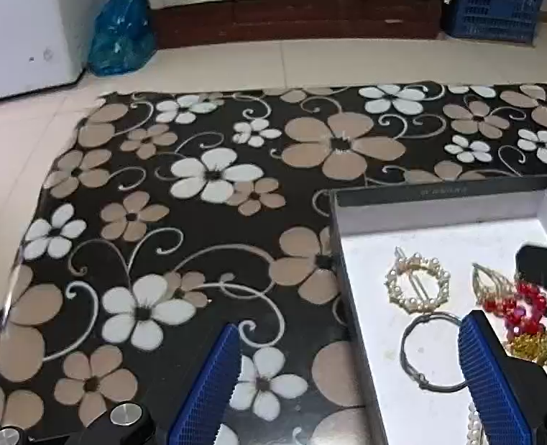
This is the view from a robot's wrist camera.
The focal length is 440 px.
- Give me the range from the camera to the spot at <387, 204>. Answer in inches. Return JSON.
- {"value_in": 11.0}
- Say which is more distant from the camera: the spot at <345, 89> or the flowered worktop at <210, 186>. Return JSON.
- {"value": "spot at <345, 89>"}
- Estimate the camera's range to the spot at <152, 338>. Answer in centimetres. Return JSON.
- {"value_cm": 25.0}
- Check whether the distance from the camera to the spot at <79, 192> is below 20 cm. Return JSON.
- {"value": false}
